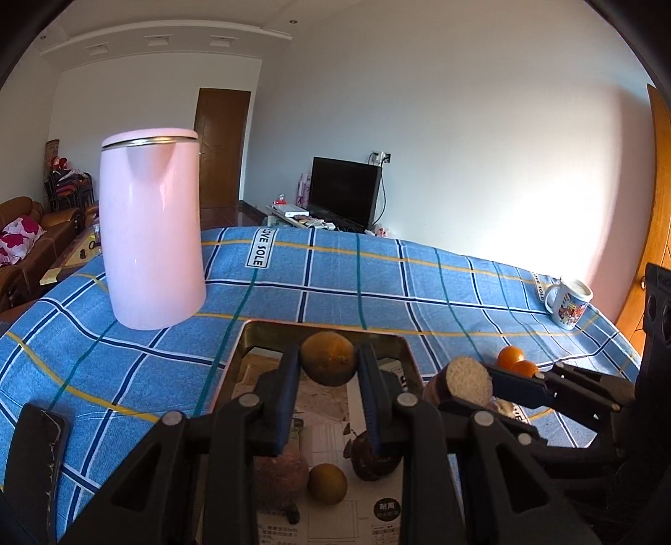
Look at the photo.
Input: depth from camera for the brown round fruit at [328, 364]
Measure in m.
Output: 0.109m
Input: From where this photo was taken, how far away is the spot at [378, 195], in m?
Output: 1.731m
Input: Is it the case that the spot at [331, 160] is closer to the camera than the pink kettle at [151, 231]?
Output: no
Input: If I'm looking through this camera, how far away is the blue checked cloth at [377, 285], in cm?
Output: 39.1cm
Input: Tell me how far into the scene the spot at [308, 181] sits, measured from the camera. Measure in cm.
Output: 222.5cm
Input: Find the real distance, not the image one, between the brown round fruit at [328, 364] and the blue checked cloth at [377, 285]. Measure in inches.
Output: 11.6in
